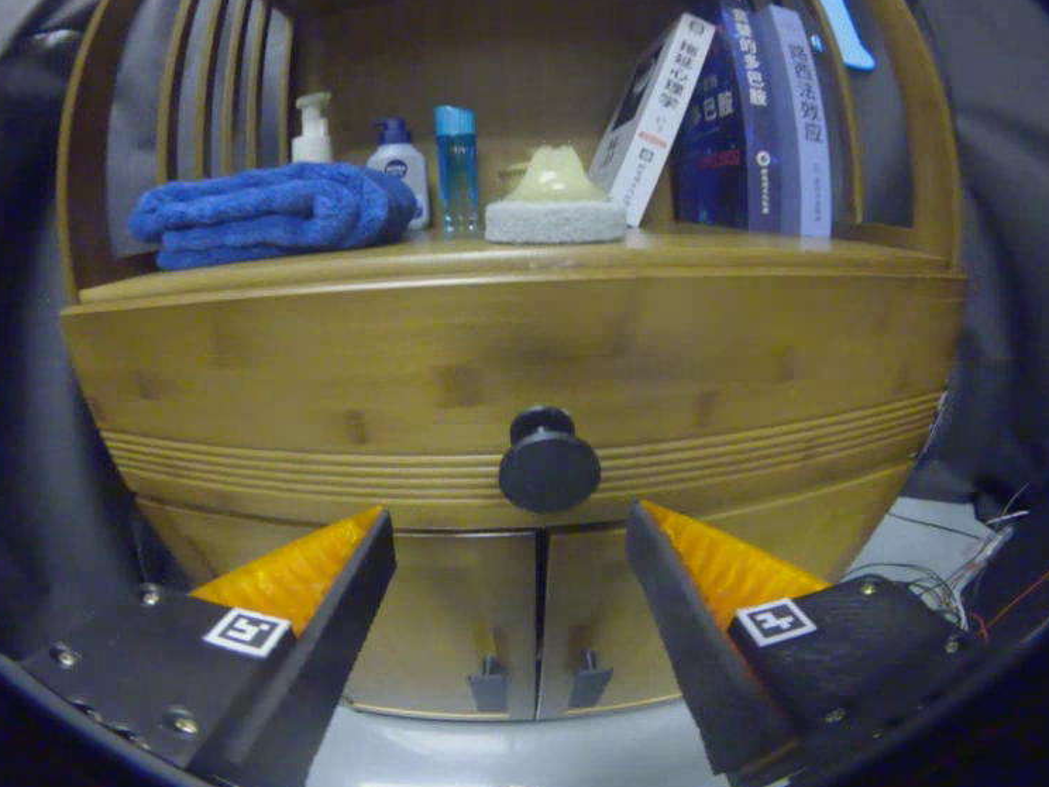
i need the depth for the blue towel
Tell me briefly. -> Roughly 22.9 centimeters.
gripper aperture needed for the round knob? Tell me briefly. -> About 3.6 centimeters, judging by the image.
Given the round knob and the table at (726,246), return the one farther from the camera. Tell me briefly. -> Farther: the table
